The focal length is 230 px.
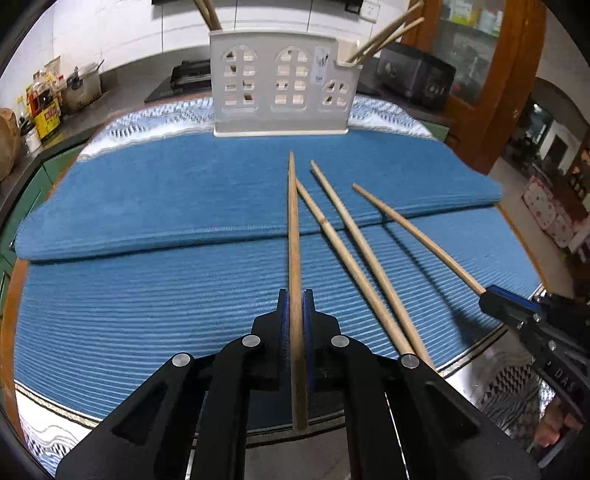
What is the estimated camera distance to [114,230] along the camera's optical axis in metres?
0.15

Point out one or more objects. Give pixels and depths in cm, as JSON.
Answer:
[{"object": "blue cloth", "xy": [184, 207], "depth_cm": 18.0}, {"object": "white holder", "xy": [280, 89], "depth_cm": 22.9}]

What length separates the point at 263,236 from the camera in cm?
17.8

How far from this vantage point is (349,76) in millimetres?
231

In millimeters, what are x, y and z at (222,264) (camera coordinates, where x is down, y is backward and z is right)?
(19, -162, -56)

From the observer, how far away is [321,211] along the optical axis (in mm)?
192

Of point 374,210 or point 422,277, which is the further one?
point 374,210

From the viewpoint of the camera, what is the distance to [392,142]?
0.31 metres

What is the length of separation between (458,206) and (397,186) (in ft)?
0.31

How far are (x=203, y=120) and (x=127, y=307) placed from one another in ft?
0.93

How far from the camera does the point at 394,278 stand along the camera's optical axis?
0.17 metres

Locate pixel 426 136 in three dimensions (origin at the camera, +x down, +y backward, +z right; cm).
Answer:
(-20.0, -36.2, 25.5)

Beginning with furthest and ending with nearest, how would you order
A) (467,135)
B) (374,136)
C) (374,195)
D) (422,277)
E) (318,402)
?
(467,135) > (374,136) > (374,195) > (422,277) > (318,402)

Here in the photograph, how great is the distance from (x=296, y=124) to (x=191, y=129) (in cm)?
14.9

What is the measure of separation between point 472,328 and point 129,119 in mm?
598

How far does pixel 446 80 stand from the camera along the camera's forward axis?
0.57 metres

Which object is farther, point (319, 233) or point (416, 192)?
point (416, 192)

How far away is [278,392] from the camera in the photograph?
0.11 m
